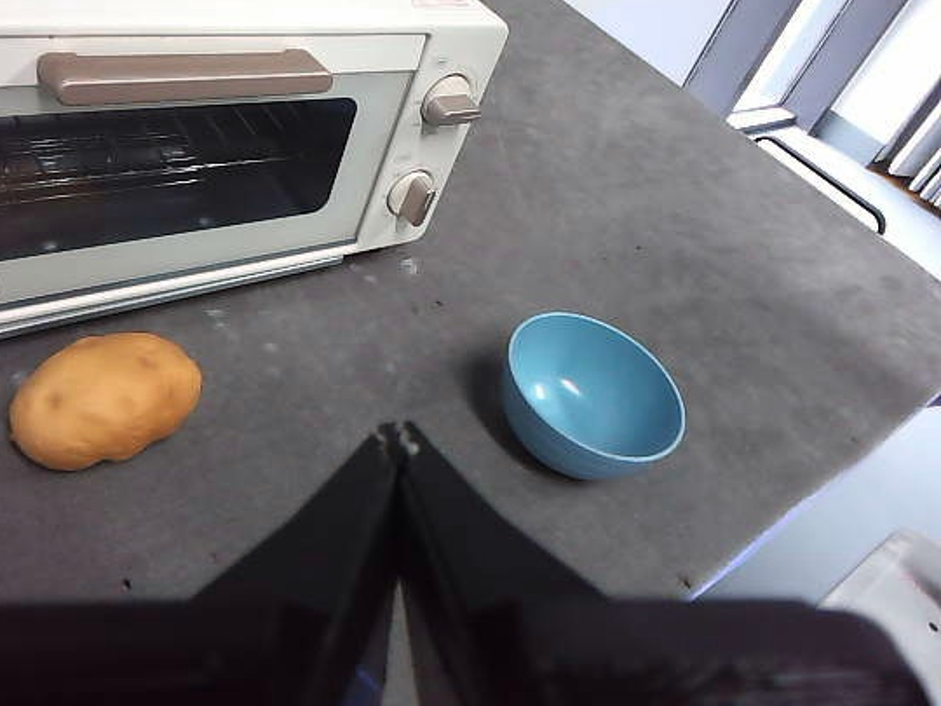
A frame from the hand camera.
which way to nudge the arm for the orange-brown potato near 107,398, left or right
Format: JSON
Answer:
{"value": "left"}
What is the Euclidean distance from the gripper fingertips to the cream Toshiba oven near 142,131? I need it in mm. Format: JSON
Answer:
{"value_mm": 327}
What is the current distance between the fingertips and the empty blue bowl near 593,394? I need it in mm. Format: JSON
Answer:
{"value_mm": 450}
